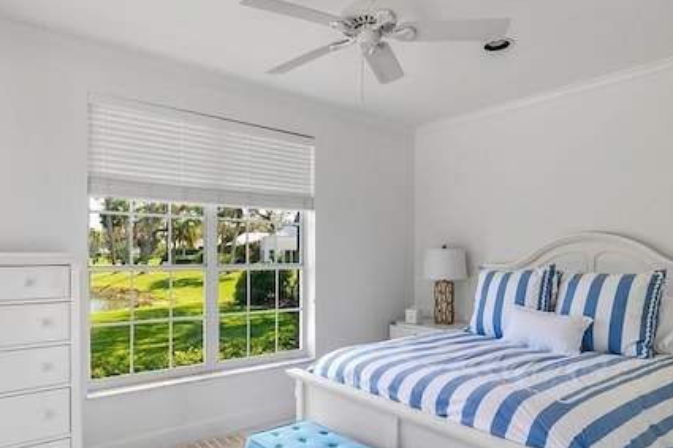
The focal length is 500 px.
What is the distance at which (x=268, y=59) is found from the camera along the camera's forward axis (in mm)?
3251

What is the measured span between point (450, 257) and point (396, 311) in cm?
78

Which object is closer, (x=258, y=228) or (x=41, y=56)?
(x=41, y=56)

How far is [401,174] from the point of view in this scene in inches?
192

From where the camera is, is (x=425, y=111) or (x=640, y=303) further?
(x=425, y=111)

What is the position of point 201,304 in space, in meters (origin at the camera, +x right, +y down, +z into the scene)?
(-0.99, 0.59, 3.54)

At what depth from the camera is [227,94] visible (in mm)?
3625

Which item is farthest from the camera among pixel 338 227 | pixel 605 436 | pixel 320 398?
pixel 338 227

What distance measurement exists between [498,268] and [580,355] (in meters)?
1.34

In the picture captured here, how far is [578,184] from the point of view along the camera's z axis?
3.88 meters

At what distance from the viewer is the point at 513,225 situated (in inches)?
168

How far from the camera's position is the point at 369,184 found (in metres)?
4.57

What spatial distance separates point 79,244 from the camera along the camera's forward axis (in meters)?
2.89

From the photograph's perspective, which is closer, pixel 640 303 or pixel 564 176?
pixel 640 303

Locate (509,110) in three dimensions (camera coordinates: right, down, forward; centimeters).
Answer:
(142, -93, 430)

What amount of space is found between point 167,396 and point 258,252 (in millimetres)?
1291

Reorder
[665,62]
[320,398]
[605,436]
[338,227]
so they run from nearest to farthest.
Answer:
1. [605,436]
2. [320,398]
3. [665,62]
4. [338,227]

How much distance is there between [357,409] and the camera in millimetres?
2552

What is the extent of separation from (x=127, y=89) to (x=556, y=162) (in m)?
3.18

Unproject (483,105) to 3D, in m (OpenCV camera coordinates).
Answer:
(1.23, -0.99, 4.36)

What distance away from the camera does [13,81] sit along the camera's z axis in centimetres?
272

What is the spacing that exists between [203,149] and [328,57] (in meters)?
1.07

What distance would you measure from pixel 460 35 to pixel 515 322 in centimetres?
186
